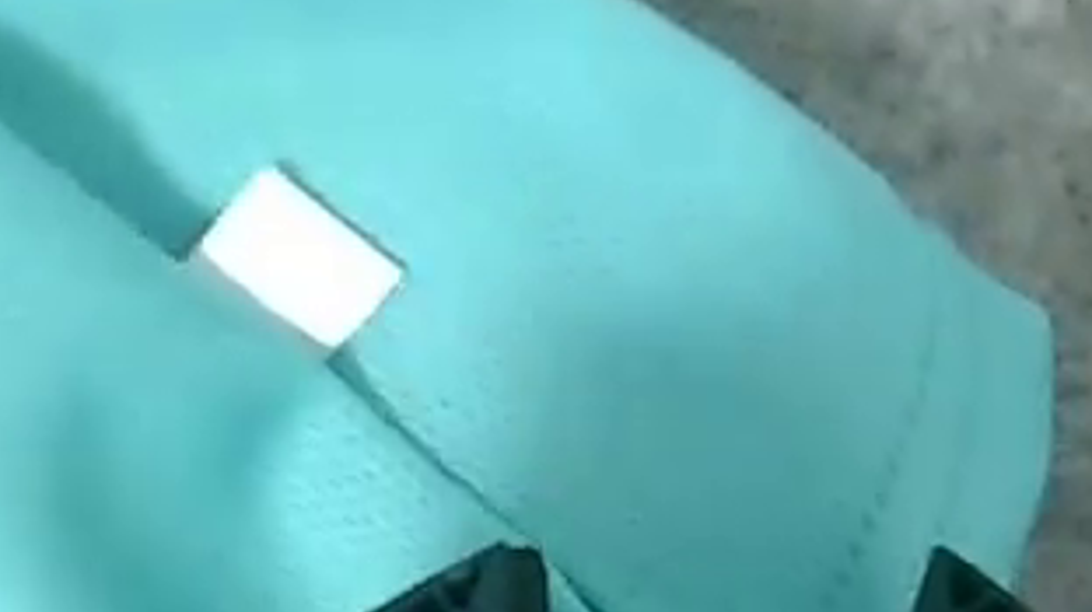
Sorting detections by x ascending, would the small white tag at pixel (299,260) come after or before an object sitting exactly at the image centre?
before
Measuring sideways from the small white tag at pixel (299,260), which edge of the frame, left or right, could a ruler reach only in the longest distance?
right
Would shoving the teal shirt at pixel (33,547) rightward bring it closer to the middle of the picture?
yes
